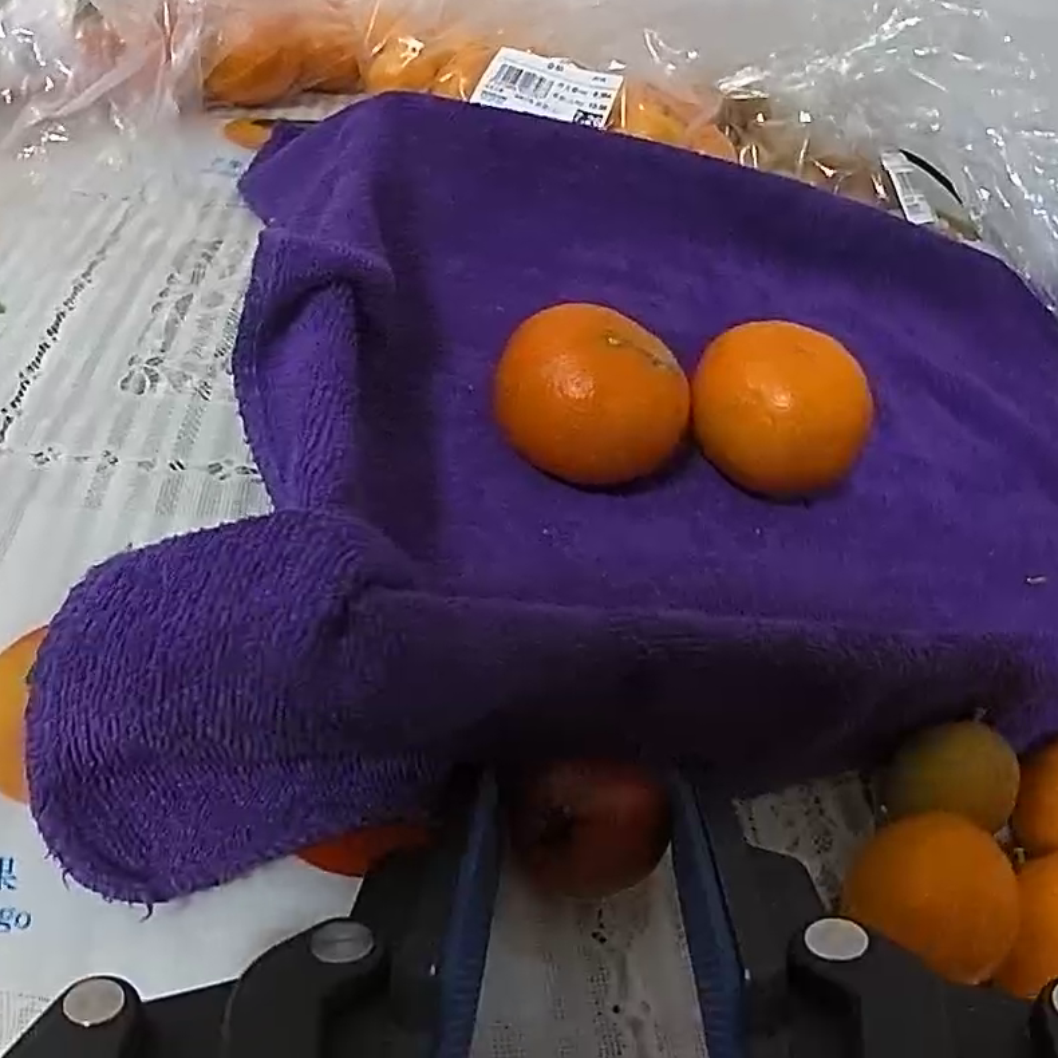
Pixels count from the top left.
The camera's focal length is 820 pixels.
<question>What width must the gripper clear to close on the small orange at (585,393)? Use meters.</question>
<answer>~0.041 m</answer>
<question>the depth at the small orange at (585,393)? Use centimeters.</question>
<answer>~15.8 cm</answer>
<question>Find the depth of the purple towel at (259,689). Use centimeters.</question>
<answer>~9.4 cm</answer>
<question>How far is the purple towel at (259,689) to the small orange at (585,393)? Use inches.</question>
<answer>~3.5 in</answer>
